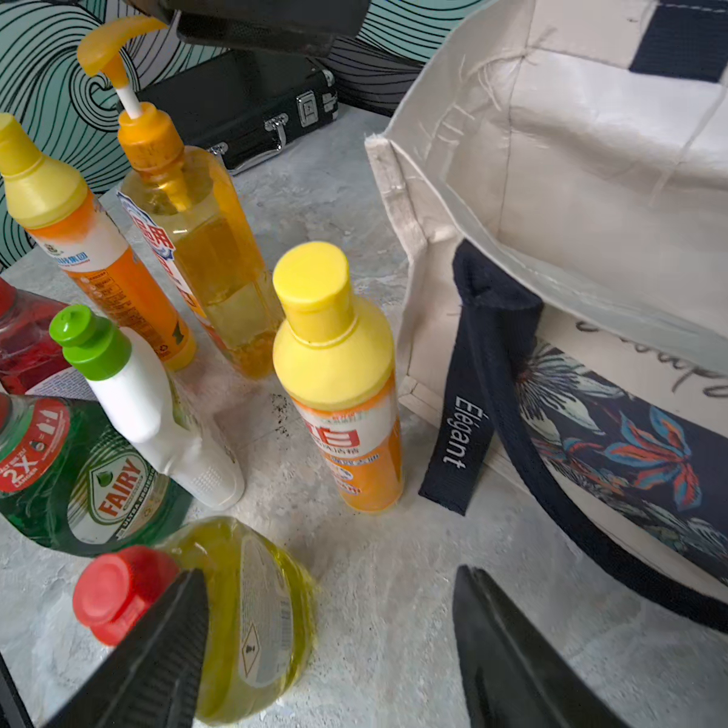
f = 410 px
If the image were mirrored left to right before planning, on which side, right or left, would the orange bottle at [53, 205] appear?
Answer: right
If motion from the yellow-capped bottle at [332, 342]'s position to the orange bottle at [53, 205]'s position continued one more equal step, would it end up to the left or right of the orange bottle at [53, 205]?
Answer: left
